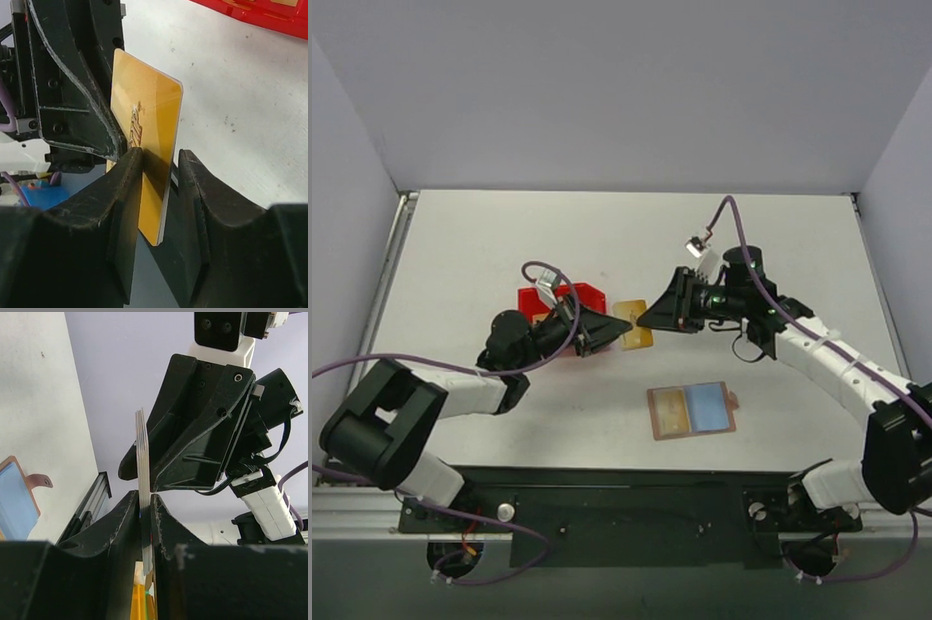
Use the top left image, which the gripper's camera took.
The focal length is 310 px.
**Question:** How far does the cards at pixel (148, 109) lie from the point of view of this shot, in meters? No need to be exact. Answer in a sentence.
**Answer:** The cards at pixel (148, 109) sits about 0.14 meters away.

